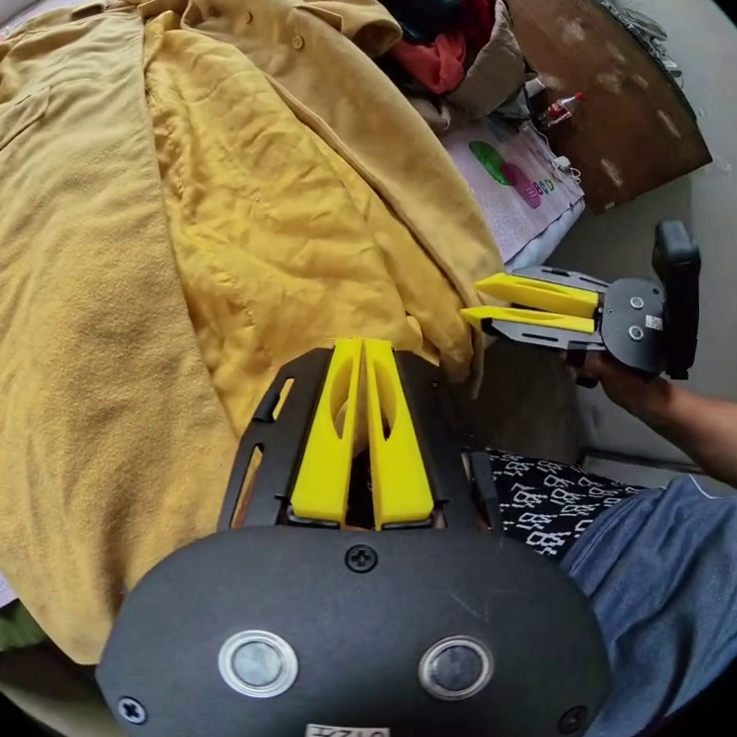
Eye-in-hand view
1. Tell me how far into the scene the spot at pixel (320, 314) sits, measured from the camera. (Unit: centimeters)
19.8 centimeters.
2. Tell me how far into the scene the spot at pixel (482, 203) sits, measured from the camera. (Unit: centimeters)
37.1 centimeters.
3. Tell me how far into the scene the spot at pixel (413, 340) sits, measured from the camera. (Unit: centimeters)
21.2 centimeters.
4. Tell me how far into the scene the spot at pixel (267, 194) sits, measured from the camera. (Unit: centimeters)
19.6 centimeters.
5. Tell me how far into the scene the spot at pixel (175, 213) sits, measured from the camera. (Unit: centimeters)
16.8 centimeters.
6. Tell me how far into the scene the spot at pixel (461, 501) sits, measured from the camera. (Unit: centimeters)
6.6 centimeters.
